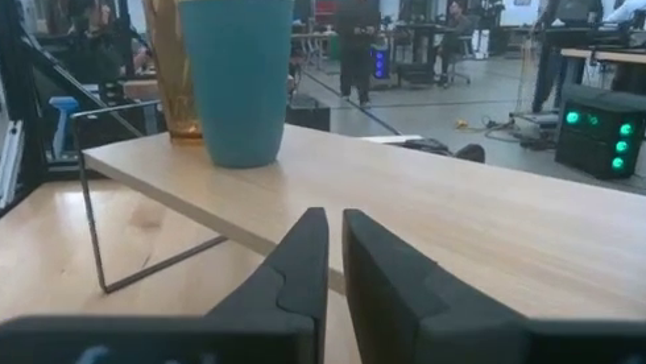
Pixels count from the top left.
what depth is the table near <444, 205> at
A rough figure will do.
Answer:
I'd say 11 in.
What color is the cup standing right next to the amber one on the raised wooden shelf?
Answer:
Teal
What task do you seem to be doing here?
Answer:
You seem to be reaching toward a small wooden shelf with cups on it, perhaps to handle the cups.
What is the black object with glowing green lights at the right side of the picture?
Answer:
a computer tower
